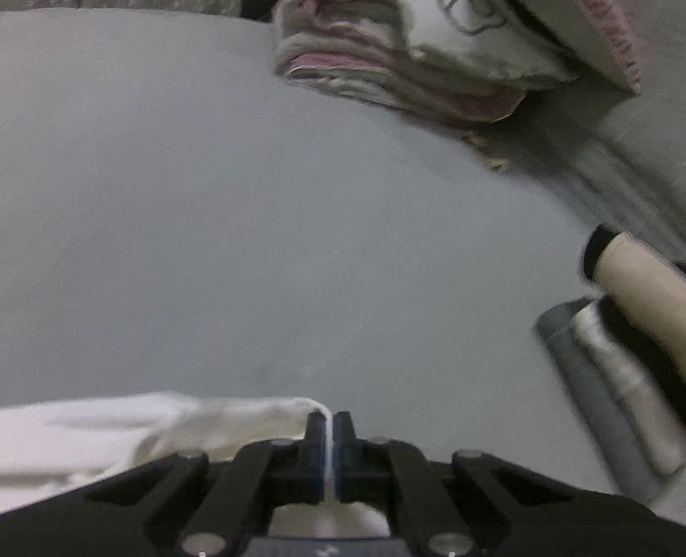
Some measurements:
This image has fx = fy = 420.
The grey bed at [218, 218] lies at roughly 318 mm from the camera.
Point [609, 243] lies at roughly 286 mm from the camera.
Point [562, 48] lies at roughly 591 mm from the camera.
Point [31, 431] lies at roughly 149 mm from the camera.
Point [297, 120] lies at roughly 525 mm from the camera.
Point [579, 121] lies at roughly 652 mm from the camera.
The distance from the camera to point [313, 318] is 275 mm.
